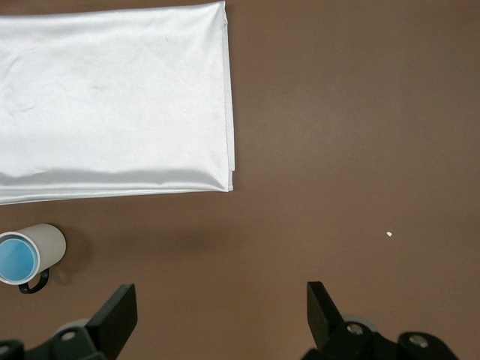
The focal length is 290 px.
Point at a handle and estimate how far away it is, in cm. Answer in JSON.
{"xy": [24, 288], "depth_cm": 52.8}
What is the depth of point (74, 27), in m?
0.551
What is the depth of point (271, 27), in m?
0.542
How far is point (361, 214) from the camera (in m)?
0.561
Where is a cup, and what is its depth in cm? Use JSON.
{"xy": [31, 249], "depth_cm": 49.6}
